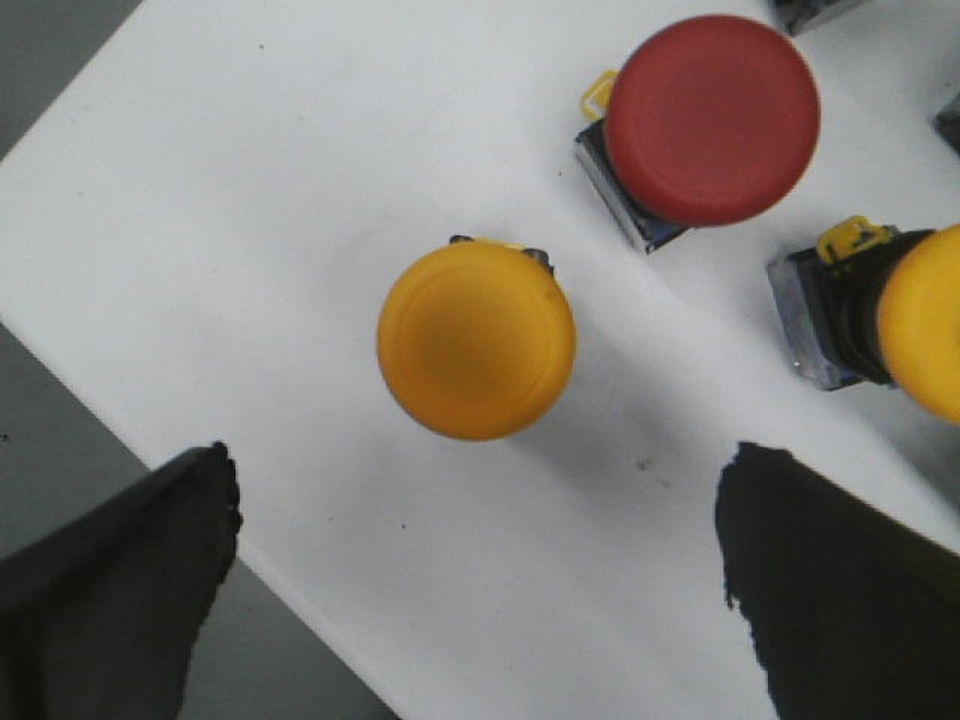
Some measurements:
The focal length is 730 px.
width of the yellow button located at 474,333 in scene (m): 0.038
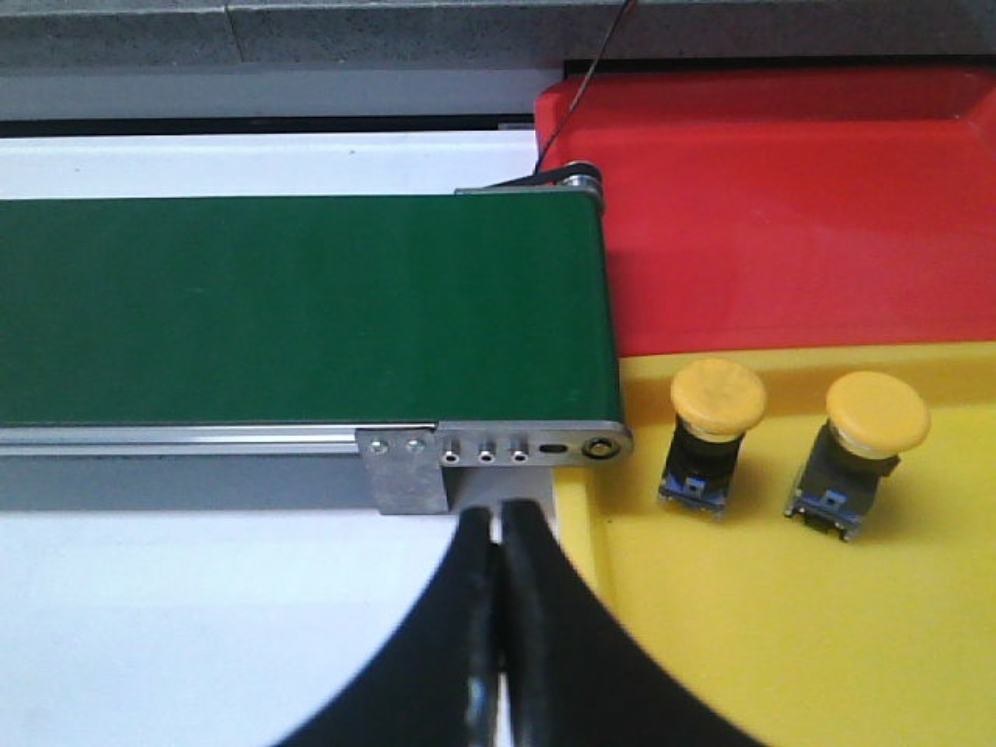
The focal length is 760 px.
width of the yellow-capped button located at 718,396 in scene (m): 0.036
